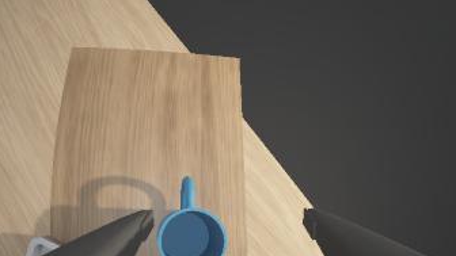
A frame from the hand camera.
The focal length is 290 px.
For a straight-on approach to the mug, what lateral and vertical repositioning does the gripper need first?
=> Pointing the fingers straight at the mug calls for a shift of 4.5 cm left and 11.4 cm down.
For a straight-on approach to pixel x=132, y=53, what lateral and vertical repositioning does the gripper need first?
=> Pointing the fingers straight at pixel x=132, y=53 calls for a shift of 13.9 cm left and 12.4 cm up.
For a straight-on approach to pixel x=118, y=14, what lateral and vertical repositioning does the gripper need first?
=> Pointing the fingers straight at pixel x=118, y=14 calls for a shift of 17.2 cm left and 19.3 cm up.
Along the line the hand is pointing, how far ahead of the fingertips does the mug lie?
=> For the fingertips to be even with the mug, the arm must advance 20.5 cm.
